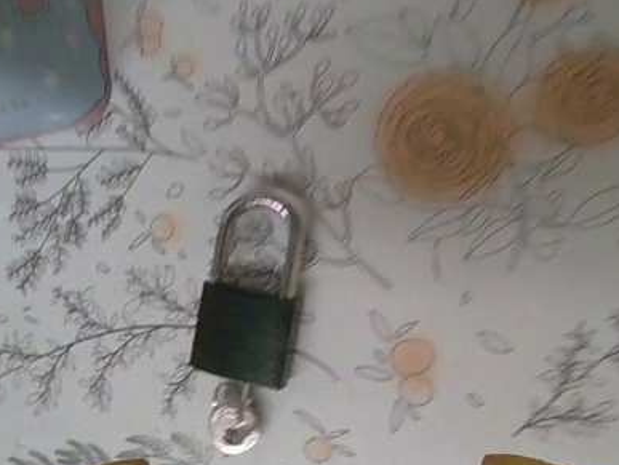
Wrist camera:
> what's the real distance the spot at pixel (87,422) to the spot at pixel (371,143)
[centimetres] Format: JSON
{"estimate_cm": 14.2}
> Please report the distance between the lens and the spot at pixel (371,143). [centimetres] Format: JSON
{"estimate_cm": 19.1}
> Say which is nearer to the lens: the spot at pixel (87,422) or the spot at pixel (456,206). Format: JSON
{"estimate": "spot at pixel (456,206)"}
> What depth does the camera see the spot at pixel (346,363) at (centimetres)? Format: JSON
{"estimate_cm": 19.2}
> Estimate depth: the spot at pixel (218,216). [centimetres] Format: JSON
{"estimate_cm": 20.8}
